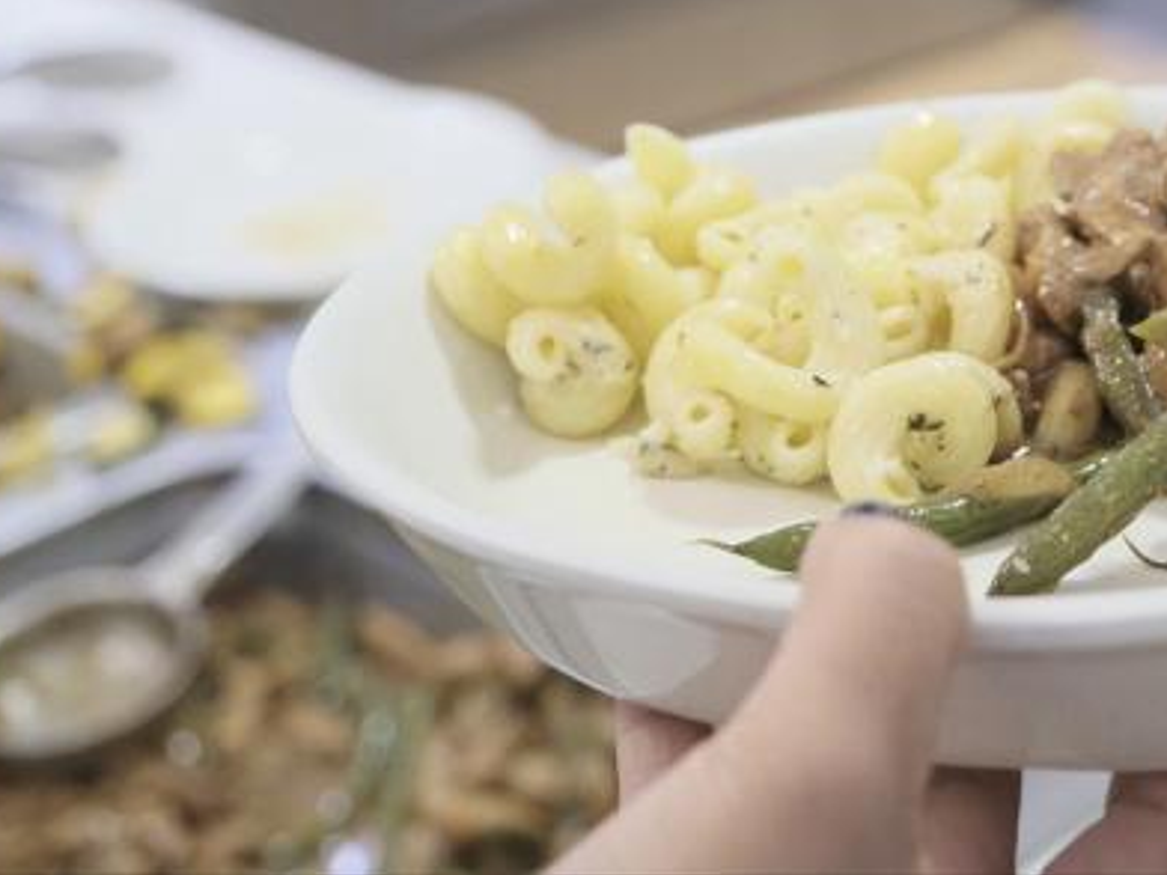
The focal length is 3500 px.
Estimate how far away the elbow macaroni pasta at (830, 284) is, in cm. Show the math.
Endpoints: (432, 258), (1050, 202)
Physical span ≈ 11.0 cm
Span in pixels = √((1050 − 432)² + (258 − 202)²) = 621 px
Distance = focal length × physical span / span in pixels = 3500 × 11.0 / 621 = 62.0 cm
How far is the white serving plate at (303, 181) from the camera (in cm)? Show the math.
Endpoints: (97, 181), (588, 158)
Physical span ≈ 16.5 cm
Span in pixels = √((588 − 97)² + (181 − 158)²) = 492 px
Distance = focal length × physical span / span in pixels = 3500 × 16.5 / 492 = 117.4 cm
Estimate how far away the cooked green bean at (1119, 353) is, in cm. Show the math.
Endpoints: (1089, 295), (1143, 428)
Physical span ≈ 2.5 cm
Span in pixels = √((1143 − 1089)² + (428 − 295)²) = 144 px
Distance = focal length × physical span / span in pixels = 3500 × 2.5 / 144 = 60.8 cm
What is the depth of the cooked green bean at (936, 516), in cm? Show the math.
Endpoints: (709, 544), (1106, 455)
Physical span ≈ 6.7 cm
Span in pixels = √((1106 − 709)² + (544 − 455)²) = 407 px
Distance = focal length × physical span / span in pixels = 3500 × 6.7 / 407 = 57.6 cm
